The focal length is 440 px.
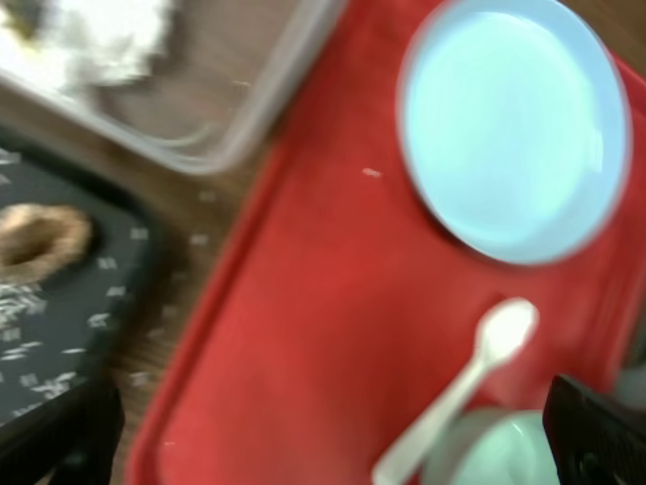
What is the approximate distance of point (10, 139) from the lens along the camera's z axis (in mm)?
220

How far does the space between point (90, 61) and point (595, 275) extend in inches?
14.32

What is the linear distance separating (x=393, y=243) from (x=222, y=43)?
0.158 m

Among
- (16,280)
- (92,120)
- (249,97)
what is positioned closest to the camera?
(16,280)

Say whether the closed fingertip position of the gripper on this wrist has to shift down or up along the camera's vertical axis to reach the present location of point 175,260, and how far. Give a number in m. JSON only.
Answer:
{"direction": "up", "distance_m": 0.024}

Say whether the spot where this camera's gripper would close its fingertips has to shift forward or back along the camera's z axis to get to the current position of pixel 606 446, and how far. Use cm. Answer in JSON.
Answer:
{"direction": "back", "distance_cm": 2.2}

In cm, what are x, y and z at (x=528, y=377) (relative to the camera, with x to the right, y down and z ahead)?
(15.1, 9.9, 31.3)

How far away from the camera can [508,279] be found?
30.8 cm

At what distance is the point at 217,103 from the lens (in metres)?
0.254

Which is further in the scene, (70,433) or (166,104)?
(166,104)

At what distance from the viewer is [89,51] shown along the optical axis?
214 mm

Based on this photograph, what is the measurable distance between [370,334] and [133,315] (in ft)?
0.460

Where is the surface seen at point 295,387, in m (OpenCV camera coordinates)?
(-0.016, 0.087, 0.264)

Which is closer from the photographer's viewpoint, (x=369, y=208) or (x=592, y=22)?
(x=369, y=208)

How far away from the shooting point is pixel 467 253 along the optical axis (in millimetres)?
299

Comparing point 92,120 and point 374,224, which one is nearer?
point 92,120

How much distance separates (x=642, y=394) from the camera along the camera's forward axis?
308mm

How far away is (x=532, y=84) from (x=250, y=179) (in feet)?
0.712

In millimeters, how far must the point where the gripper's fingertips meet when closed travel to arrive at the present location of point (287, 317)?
169

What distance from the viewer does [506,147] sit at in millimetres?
306

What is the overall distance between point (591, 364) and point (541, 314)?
62 millimetres

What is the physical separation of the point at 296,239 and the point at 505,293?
157 mm

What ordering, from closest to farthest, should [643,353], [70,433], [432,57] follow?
1. [70,433]
2. [432,57]
3. [643,353]

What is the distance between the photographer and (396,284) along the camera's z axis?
283 millimetres

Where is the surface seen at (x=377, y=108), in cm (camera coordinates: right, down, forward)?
(3.5, -8.6, 28.0)

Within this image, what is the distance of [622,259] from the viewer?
13.29 inches

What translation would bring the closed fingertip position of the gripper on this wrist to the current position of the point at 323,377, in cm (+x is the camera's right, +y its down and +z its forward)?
(-0.2, 4.9, 17.4)
